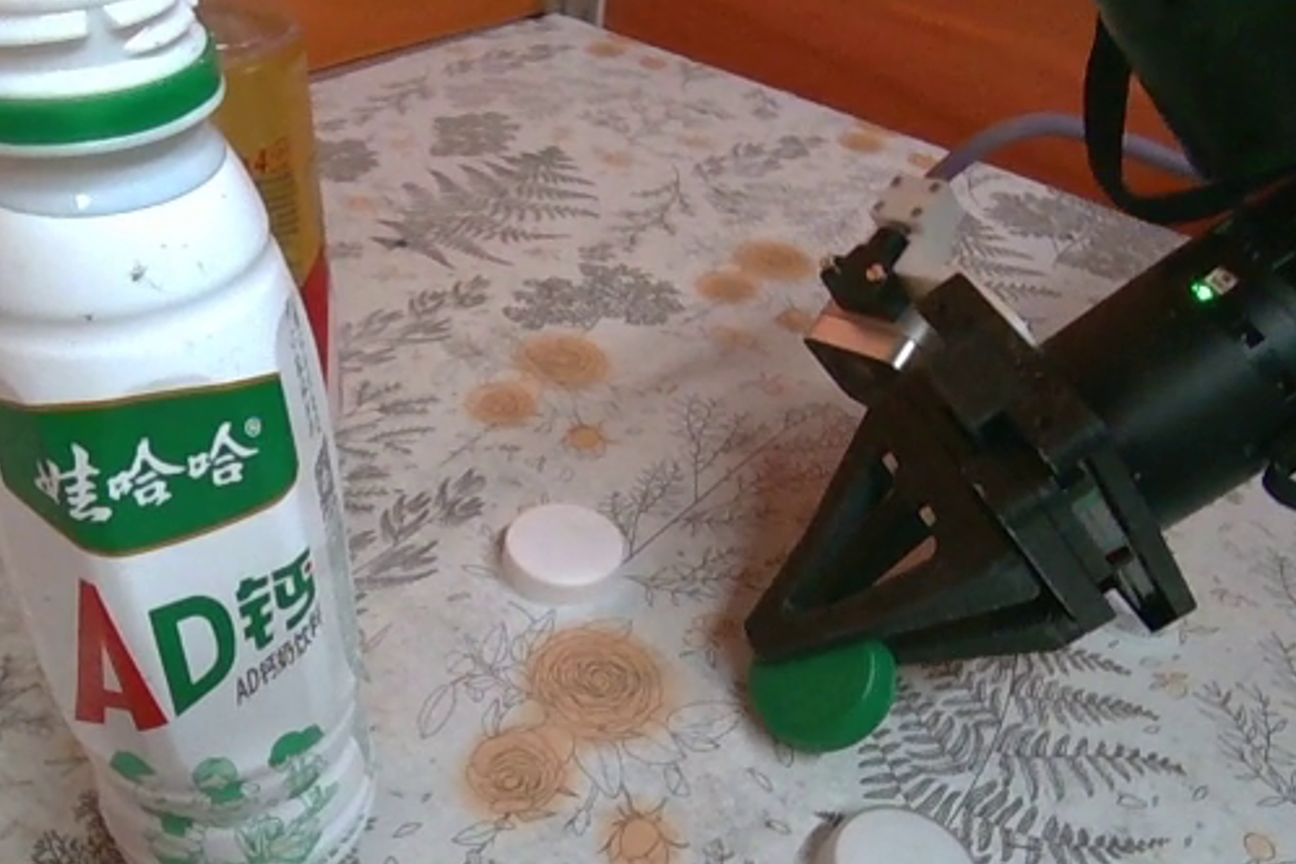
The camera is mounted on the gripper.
Q1. Tell me whether the white cap at pixel (563,550) is left or right of the dark green cap at pixel (823,703) in the image.
A1. left

Q2. The white cap at pixel (563,550) remains still. In the picture, must the dark green cap at pixel (823,703) travel down or up to get to it?
A2. up

Q3. On screen, relative to the white cap at pixel (563,550), is the white bottle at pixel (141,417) up or down?
A3. up

Q4. Is the white cap at pixel (563,550) small enough across to fit between gripper fingers set to 90 millimeters?
A4. yes

Q5. Is the white cap at pixel (563,550) positioned nearer to the camera than the white bottle, or farther away from it? Answer with closer or farther.
A5. farther

Q6. If the white bottle stays put, does the dark green cap at pixel (823,703) need a nudge closer to the camera or farther from the camera to meet it?
A6. closer

Q7. The white bottle is where the white cap at pixel (563,550) has to end up. Which way does it move, left or right?
A7. left

